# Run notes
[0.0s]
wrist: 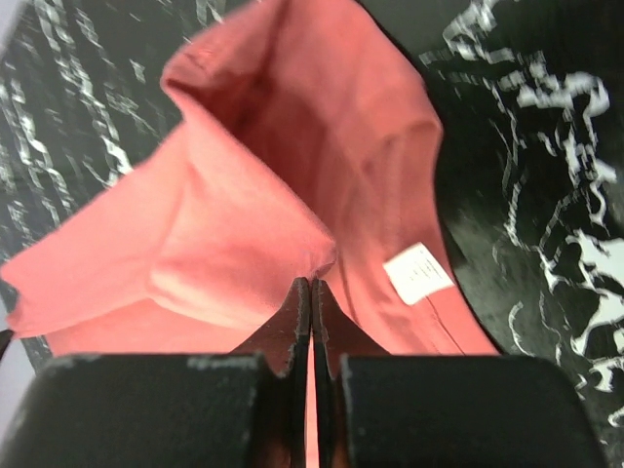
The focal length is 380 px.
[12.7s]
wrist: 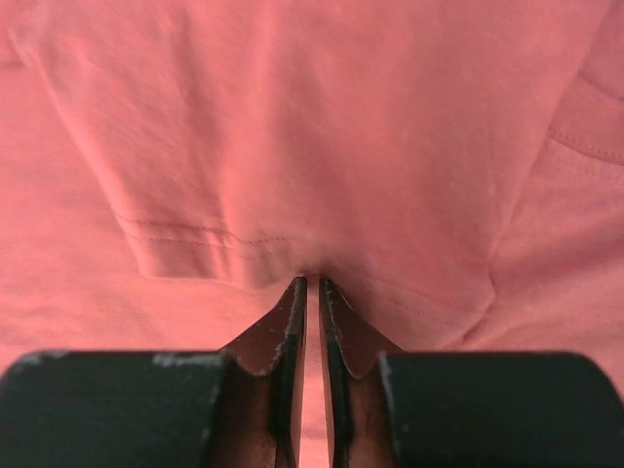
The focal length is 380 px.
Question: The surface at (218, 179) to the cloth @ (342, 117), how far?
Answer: 5.4 centimetres

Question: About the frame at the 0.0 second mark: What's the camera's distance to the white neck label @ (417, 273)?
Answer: 20.5 centimetres

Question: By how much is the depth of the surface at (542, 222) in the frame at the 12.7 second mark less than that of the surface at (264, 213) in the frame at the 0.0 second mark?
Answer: 9.9 centimetres

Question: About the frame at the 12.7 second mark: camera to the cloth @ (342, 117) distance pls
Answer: 13.1 centimetres

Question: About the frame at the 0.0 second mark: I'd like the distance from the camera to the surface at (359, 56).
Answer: 18.8 centimetres

